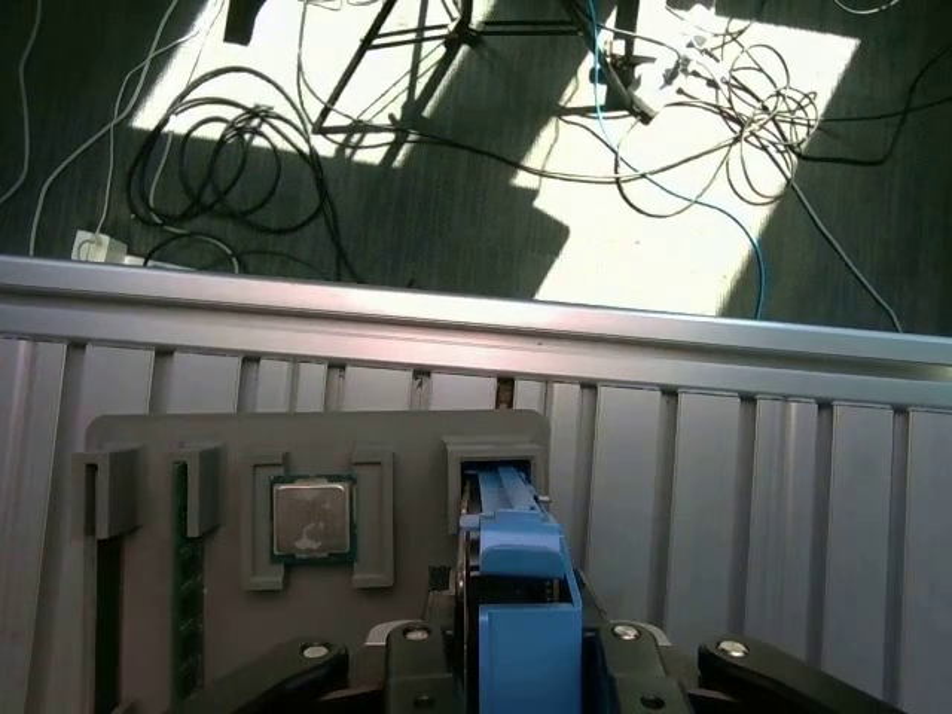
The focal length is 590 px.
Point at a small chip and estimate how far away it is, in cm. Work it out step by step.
Pixel: (313, 509)
Opposite edges: (313, 478), (313, 558)
Size in pixels = 558 - 478 = 80 px
True size ~ 3.4 cm
Depth = focal length * true size / size in pixels = 590 * 3.4 / 80 = 25.1 cm
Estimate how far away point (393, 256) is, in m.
1.137
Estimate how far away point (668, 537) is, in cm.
28.2
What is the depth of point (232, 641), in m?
0.252
